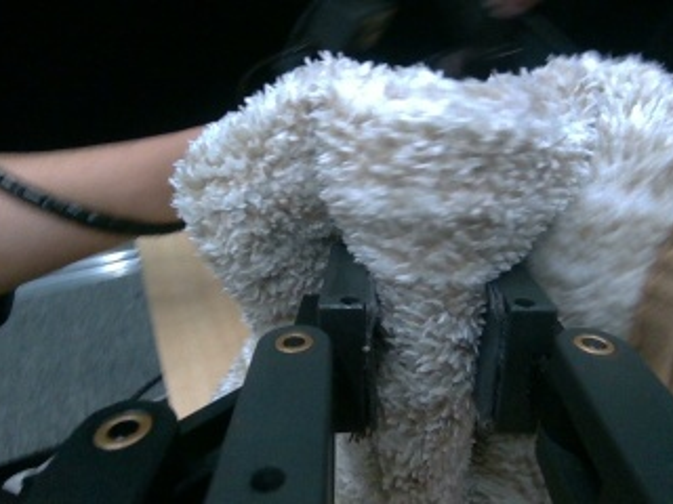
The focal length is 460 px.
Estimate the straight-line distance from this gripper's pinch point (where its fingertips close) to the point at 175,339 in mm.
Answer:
273

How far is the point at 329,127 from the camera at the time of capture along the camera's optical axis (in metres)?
0.087

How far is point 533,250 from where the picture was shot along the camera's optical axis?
0.093 m

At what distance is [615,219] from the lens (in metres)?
0.087

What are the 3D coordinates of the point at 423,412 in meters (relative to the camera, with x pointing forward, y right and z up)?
(0.089, 0.017, -0.032)

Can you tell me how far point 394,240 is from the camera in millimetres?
86

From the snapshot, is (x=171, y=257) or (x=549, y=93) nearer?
(x=549, y=93)

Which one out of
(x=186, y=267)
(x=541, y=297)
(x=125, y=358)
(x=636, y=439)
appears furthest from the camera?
(x=125, y=358)

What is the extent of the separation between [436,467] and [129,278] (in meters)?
1.303

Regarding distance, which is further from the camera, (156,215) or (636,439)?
(156,215)

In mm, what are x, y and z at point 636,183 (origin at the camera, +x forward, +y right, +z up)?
(86, 60, 14)

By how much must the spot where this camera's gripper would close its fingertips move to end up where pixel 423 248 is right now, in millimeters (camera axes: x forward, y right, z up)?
(-26, -1, 9)

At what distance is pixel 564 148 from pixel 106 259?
1.409 metres

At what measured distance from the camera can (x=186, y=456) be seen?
6.3cm

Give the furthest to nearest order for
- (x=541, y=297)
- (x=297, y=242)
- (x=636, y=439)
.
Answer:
(x=297, y=242)
(x=541, y=297)
(x=636, y=439)

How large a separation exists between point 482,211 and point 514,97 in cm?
2.3

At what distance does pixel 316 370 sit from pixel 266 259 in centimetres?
3.9

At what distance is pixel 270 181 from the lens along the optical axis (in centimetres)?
9.3

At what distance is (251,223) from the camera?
96mm

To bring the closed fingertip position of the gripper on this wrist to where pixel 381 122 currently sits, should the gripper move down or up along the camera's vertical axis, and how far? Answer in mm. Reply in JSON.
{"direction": "up", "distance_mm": 32}

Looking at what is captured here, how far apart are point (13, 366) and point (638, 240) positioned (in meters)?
1.267

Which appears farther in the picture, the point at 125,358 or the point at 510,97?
the point at 125,358

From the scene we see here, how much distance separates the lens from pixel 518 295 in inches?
3.09

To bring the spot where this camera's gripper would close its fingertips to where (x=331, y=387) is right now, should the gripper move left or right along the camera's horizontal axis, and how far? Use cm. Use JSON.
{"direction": "left", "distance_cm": 1.8}

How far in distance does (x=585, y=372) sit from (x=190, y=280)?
36.1 cm

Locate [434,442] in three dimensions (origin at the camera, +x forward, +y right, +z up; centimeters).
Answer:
(9.1, 2.0, -3.9)

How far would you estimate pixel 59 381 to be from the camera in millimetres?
1033
